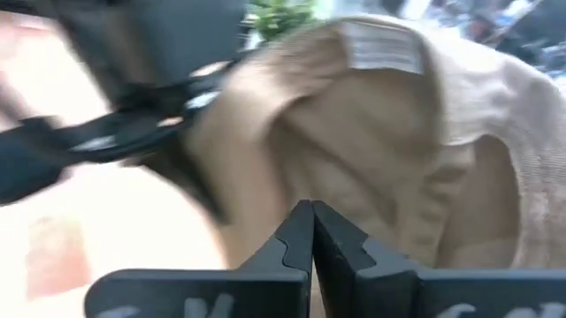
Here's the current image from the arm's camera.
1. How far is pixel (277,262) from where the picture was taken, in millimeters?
roughly 61 mm
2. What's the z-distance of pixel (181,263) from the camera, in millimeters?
roughly 285 mm
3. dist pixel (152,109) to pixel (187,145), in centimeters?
roughly 2.8 cm
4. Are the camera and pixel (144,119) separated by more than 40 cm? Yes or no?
no
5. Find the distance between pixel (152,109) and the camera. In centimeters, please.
roughly 16.0 cm
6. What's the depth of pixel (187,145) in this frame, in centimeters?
roughly 17.4 cm
